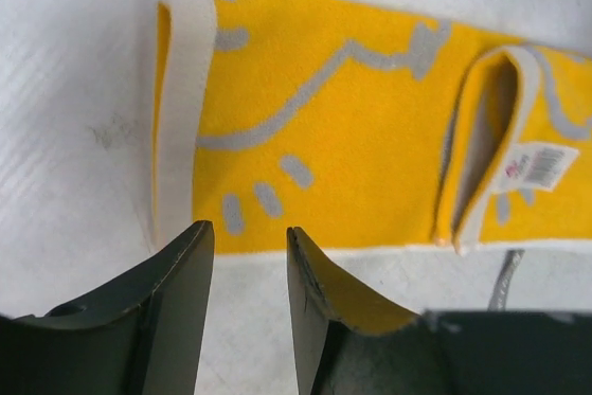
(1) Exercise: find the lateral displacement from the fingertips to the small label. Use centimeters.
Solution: 16.0 right
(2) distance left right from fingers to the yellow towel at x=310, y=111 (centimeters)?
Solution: 2.6 right
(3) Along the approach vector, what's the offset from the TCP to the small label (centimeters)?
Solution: 7.9
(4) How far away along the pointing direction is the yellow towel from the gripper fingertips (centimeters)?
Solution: 6.9
